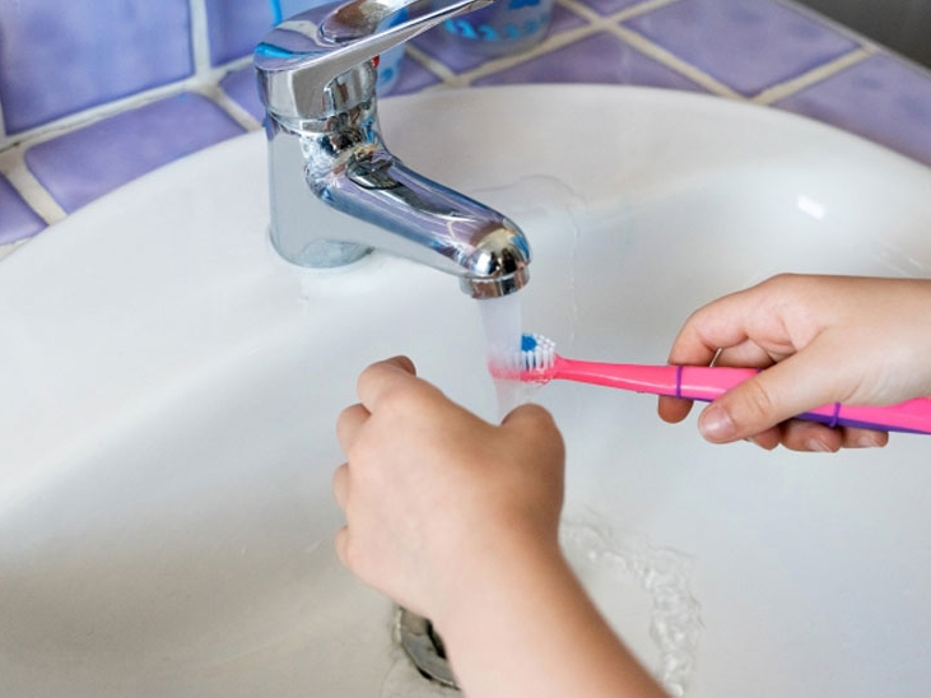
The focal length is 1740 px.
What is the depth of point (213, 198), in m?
0.66
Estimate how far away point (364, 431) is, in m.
0.52
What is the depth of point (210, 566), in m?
0.61
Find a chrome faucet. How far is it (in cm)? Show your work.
Position in the image: (350, 144)
Edge pixels: (331, 4), (469, 294)
Size in the image = √((469 - 331)² + (294 - 4)²) = 321 px
Real size ≈ 10.5 cm
Distance from the camera = focal length · real size / size in the image = 1740 · 10.5 / 321 = 56.9 cm
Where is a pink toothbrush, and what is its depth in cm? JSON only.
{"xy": [722, 378], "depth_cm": 57.7}
